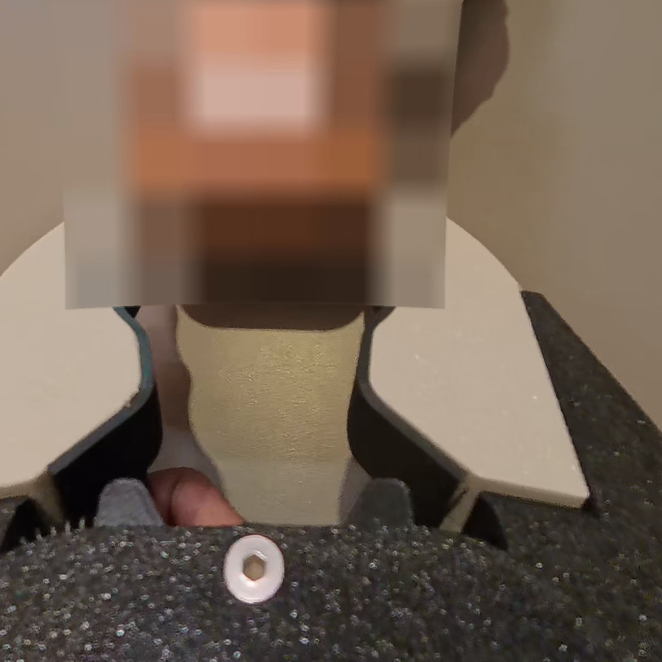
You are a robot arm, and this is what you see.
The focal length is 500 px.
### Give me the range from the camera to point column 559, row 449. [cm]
~7.4 cm

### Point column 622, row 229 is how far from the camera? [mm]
~175 mm

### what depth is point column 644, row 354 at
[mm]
~166 mm

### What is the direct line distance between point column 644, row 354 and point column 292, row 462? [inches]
~4.2 in

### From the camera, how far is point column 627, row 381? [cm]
~16.4 cm

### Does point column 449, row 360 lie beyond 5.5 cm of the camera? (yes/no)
yes

